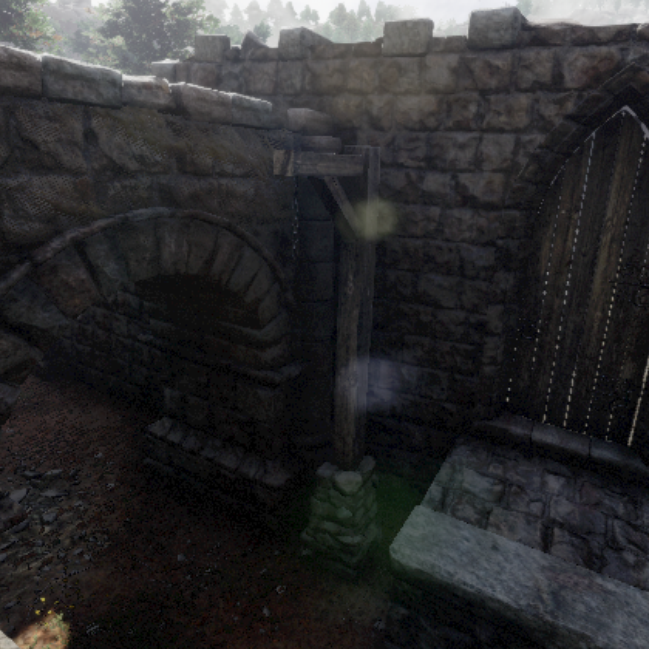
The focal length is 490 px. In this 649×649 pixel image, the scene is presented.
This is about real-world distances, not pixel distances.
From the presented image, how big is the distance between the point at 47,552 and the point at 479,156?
6.65 metres

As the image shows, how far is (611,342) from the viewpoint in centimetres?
536

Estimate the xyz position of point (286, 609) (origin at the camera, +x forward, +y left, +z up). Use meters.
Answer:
(5.55, 0.37, -3.00)

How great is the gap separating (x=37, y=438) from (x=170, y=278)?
173 inches

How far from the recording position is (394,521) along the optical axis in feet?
22.5

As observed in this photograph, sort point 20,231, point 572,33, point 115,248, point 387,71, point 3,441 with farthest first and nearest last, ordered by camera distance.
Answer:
point 3,441 > point 387,71 > point 572,33 > point 115,248 > point 20,231

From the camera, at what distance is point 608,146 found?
4801 millimetres

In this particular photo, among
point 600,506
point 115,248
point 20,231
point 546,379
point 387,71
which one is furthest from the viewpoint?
point 546,379

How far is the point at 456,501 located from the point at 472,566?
924mm

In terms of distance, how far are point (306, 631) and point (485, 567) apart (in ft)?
7.03

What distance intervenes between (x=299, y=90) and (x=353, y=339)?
10.7 feet

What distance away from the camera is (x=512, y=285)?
5.57 metres

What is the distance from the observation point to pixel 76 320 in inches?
383

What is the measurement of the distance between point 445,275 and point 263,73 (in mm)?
3547

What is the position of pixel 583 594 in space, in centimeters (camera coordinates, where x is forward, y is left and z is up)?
(396, -210, -216)

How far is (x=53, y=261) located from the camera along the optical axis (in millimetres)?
3674

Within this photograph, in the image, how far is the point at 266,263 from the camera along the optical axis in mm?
5538

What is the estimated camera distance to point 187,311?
6.35 meters

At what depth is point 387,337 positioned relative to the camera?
21.3 feet

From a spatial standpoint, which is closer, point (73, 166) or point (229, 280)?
point (73, 166)

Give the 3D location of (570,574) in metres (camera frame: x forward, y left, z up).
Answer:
(4.15, -2.10, -2.10)

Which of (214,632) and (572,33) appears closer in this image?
(572,33)

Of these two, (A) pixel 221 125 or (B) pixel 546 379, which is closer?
(A) pixel 221 125
